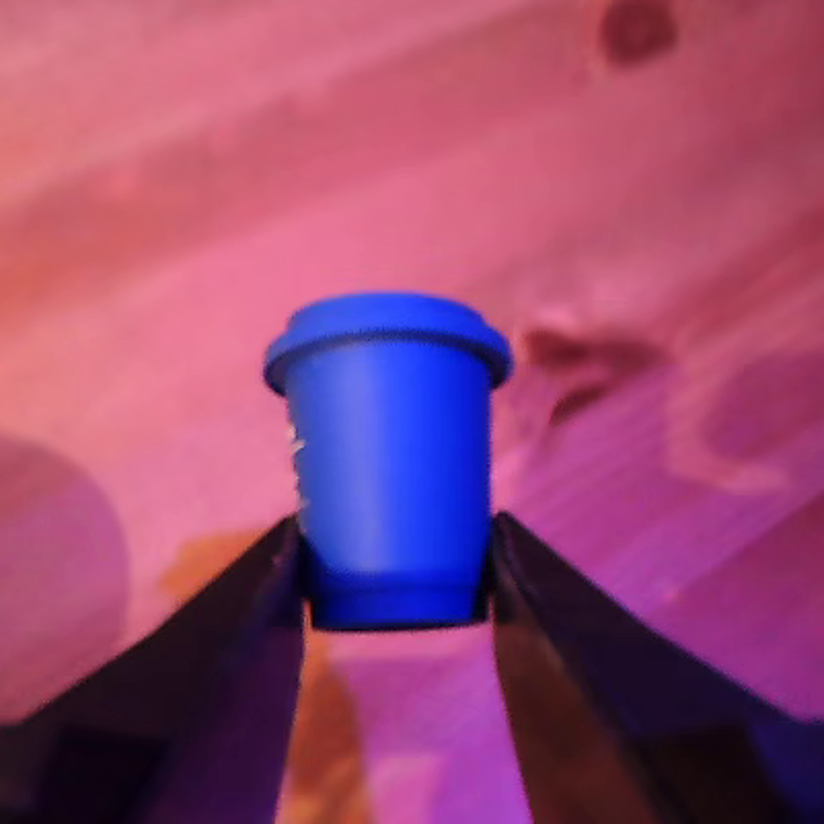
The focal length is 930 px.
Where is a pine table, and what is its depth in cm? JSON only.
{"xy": [1, 208], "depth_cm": 26.5}
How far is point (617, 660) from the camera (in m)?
0.089
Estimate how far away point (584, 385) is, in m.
0.235
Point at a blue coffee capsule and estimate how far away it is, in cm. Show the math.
Pixel: (387, 455)
Edge pixels: (387, 292), (387, 629)
Size in pixels = 629 - 292 = 337 px
Physical size ≈ 4.1 cm
Distance = focal length × physical size / size in pixels = 930 × 4.1 / 337 = 11.3 cm
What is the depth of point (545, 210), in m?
0.270
